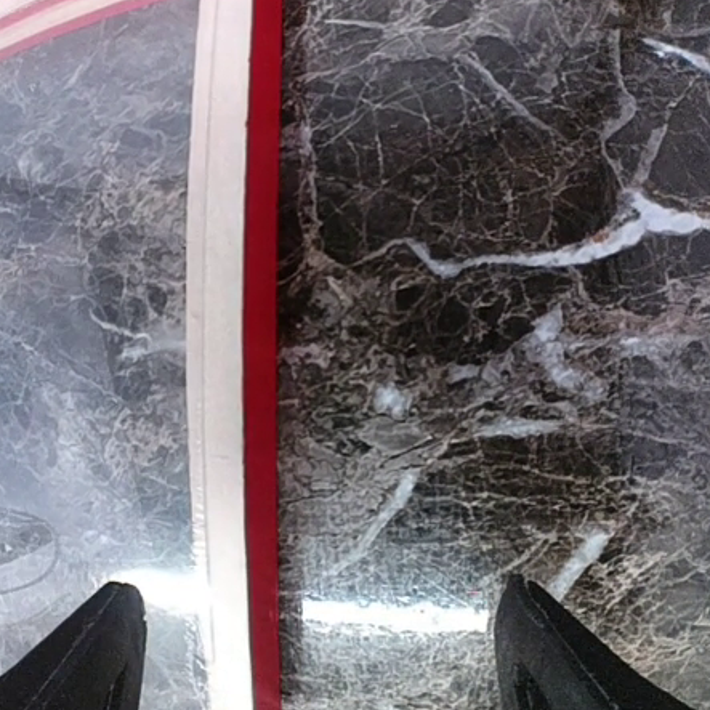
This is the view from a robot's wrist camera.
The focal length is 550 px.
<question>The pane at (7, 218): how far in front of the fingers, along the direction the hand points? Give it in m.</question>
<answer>0.119 m</answer>
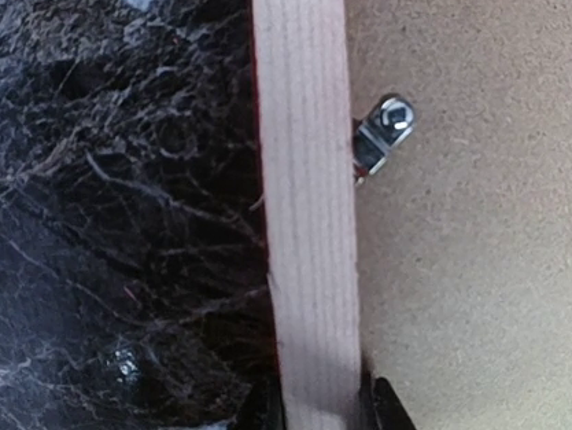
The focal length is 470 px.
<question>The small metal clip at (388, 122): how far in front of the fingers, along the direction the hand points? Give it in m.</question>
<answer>0.023 m</answer>
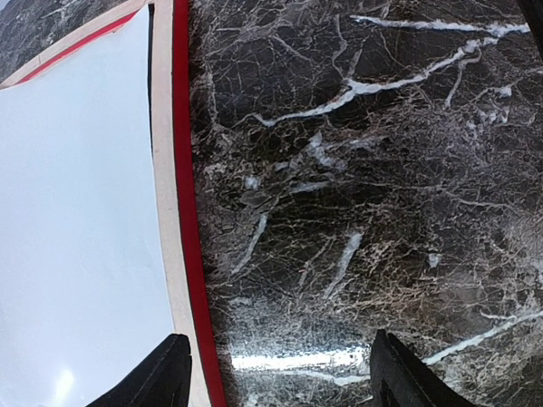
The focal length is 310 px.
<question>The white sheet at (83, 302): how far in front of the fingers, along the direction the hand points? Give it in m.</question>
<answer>0.093 m</answer>
